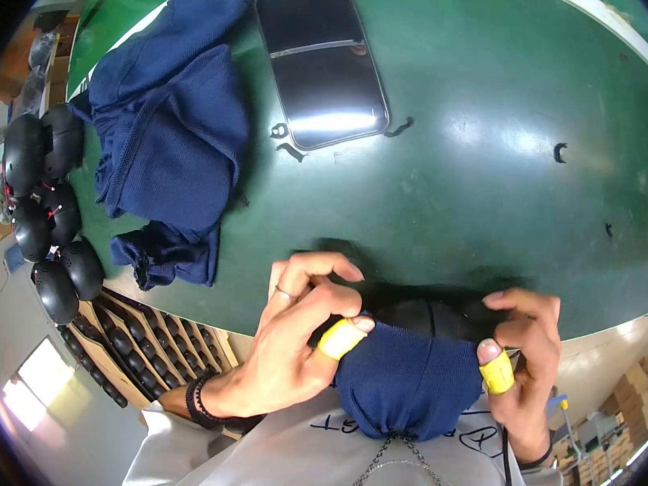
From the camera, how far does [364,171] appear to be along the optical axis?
0.178 meters

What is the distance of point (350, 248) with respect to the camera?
21.3 centimetres

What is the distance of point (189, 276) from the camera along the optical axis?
0.253 m

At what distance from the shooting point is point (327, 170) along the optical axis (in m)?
0.184

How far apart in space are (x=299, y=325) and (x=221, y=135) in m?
0.140

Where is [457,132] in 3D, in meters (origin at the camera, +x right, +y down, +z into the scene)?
(0.195, -0.162, 0.300)

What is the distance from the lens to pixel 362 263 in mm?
216

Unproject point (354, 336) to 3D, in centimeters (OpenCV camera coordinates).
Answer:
(2.1, 6.8, 17.1)

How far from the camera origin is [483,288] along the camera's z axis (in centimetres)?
19.6

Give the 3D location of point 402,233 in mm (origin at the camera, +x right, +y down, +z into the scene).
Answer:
(62, -8, 191)

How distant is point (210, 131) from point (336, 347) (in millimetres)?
180

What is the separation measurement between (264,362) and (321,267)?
3.30 inches

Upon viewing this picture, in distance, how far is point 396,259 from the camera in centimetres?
20.4

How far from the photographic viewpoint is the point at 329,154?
0.586ft

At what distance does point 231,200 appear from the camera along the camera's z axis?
217 millimetres
